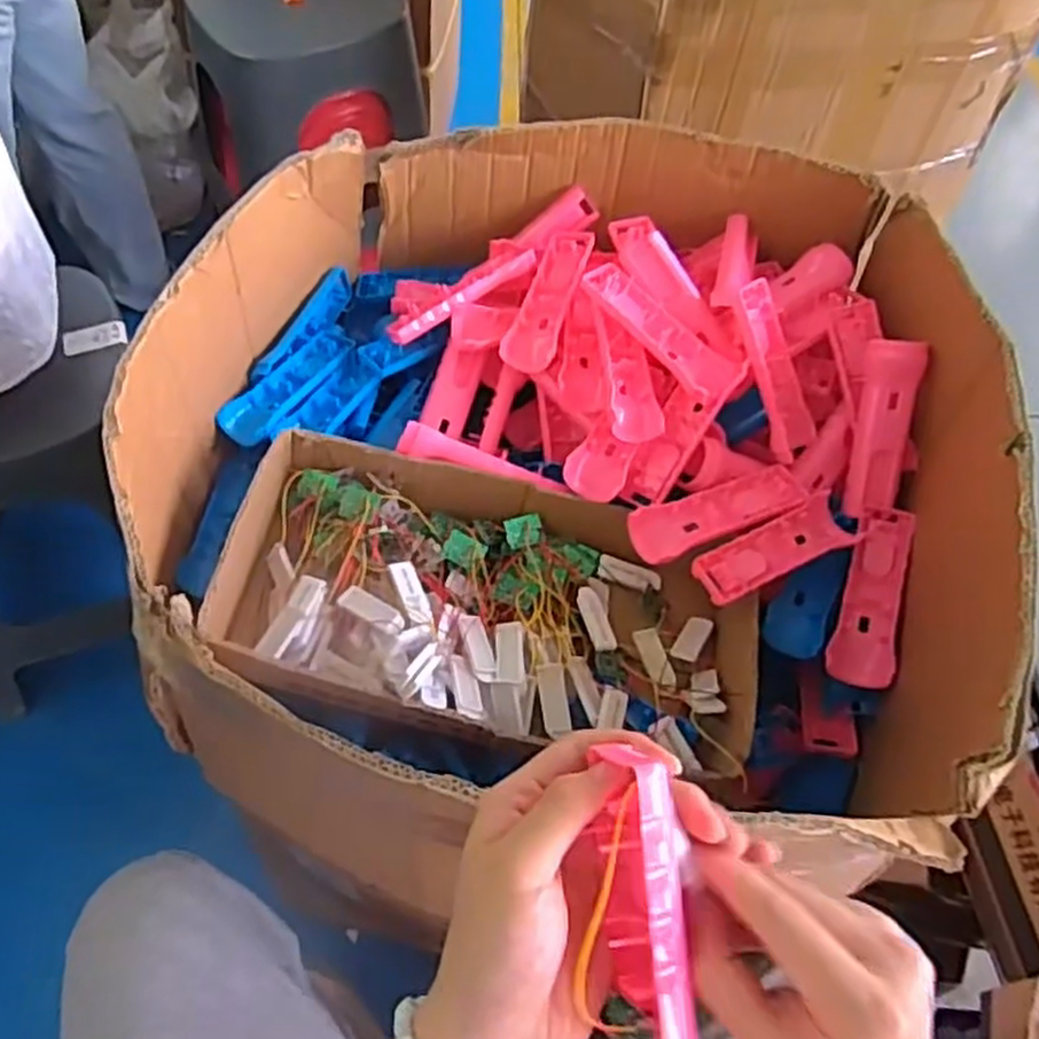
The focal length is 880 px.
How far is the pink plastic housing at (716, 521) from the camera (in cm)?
74.4
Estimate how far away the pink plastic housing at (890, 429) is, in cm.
76.4
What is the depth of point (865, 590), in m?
0.72
